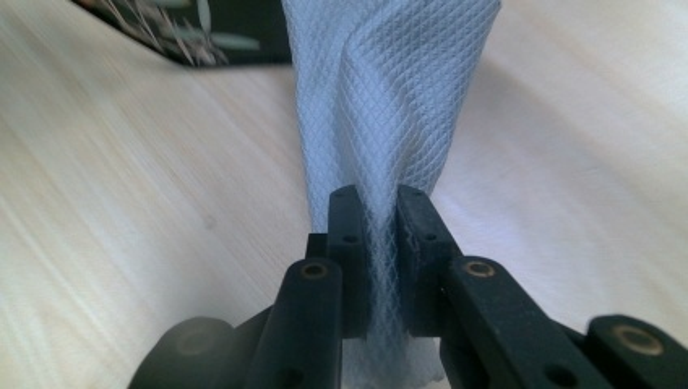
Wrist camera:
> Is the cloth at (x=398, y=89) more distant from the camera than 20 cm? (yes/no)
No
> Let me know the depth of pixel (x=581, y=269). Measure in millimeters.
138
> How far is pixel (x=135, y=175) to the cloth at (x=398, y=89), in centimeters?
13
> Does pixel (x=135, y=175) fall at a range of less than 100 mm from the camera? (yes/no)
No
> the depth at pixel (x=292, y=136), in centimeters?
16
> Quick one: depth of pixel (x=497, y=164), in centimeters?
15
